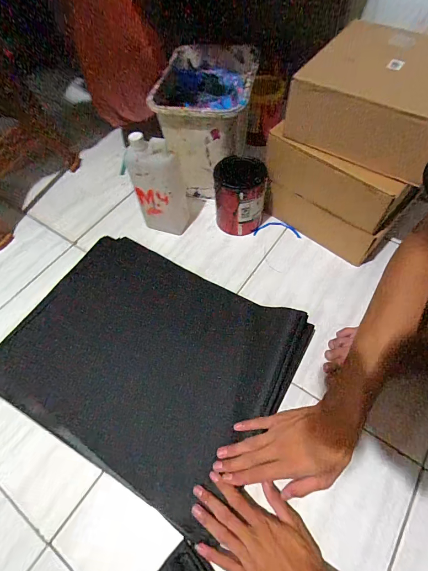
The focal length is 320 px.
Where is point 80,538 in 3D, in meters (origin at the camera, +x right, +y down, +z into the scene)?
(-0.195, 0.369, 0.462)

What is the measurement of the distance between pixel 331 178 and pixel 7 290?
75.2 cm

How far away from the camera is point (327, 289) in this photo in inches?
25.85

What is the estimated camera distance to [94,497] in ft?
1.60

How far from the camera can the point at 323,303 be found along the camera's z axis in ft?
2.10

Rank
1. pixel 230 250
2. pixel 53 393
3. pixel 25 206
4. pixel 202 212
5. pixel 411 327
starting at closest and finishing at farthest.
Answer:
pixel 411 327 < pixel 53 393 < pixel 230 250 < pixel 202 212 < pixel 25 206

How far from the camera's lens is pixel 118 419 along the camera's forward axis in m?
0.54

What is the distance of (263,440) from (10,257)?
2.317ft

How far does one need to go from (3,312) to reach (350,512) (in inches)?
29.69

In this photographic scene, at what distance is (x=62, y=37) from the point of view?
695 millimetres

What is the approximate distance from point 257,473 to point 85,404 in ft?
1.03

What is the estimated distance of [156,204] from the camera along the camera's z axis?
68.4 centimetres

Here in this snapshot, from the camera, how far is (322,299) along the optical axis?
2.115 ft

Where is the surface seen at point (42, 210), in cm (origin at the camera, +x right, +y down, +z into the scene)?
(-50.0, -21.9, 92.0)

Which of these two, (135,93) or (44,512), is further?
(135,93)

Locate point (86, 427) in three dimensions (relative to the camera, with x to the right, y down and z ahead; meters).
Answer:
(-0.214, 0.238, 0.532)

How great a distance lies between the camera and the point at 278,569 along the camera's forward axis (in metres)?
0.39

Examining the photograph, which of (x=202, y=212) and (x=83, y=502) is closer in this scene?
(x=83, y=502)

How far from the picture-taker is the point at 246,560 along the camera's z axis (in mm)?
402

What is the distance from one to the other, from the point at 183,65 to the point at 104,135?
1.284ft

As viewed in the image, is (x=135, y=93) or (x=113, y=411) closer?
(x=113, y=411)

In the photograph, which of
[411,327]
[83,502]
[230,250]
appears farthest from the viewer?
[230,250]

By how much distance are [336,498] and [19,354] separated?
1.957 feet
